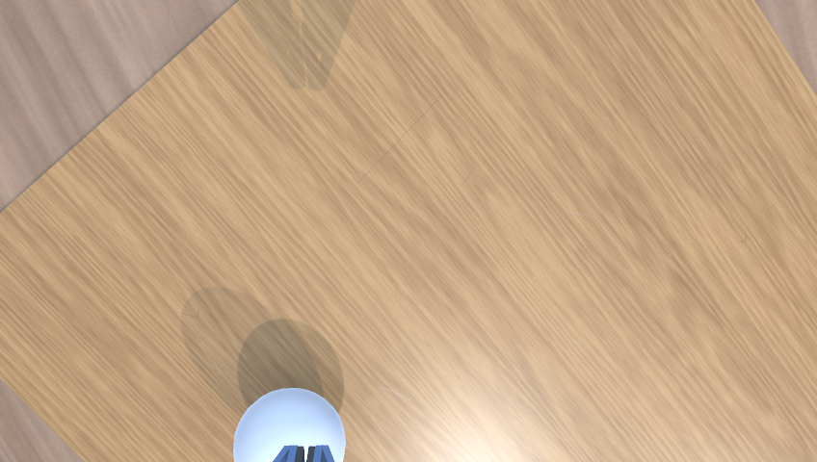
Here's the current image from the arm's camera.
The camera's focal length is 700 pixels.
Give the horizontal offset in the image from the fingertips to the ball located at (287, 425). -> Left: 15 mm
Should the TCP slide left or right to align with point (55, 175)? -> Left
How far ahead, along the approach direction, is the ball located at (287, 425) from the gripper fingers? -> 62 mm
